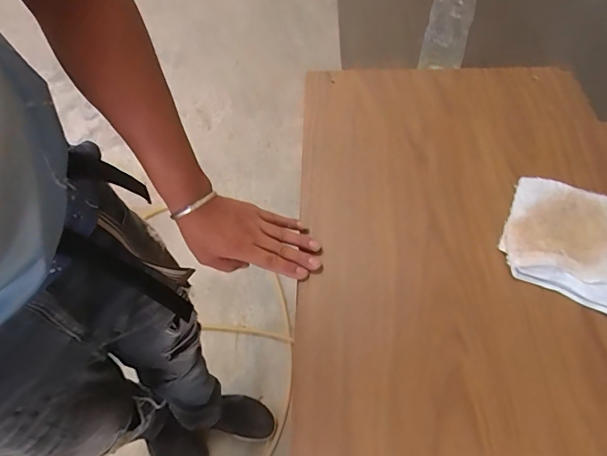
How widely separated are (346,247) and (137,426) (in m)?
0.563

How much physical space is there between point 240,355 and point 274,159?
32.39 inches

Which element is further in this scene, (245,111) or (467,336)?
(245,111)

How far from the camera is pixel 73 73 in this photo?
0.408 metres

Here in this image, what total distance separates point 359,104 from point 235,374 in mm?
836

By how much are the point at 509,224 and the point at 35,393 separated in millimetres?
633

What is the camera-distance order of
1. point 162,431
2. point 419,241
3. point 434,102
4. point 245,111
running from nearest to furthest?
1. point 419,241
2. point 434,102
3. point 162,431
4. point 245,111

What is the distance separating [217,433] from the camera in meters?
1.033

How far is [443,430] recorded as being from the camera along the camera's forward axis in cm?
37.7

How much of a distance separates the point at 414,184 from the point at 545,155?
20.9cm

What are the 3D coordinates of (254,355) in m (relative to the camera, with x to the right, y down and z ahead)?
(-0.141, 0.370, 1.161)

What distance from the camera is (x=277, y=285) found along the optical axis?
1256 millimetres

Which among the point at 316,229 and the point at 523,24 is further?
the point at 523,24

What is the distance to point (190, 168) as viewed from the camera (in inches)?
18.98

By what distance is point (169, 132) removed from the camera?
449 millimetres

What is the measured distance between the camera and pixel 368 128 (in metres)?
0.611

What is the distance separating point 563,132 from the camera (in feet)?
1.880

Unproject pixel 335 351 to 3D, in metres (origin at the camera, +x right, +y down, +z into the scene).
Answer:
(0.037, 0.138, 0.440)

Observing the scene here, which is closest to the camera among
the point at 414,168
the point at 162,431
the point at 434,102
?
the point at 414,168

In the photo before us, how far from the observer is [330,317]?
46.6 centimetres

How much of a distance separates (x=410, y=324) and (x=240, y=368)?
0.814 m

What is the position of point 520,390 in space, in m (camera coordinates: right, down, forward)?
(0.221, 0.165, 0.387)

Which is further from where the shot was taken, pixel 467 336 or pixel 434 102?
pixel 434 102
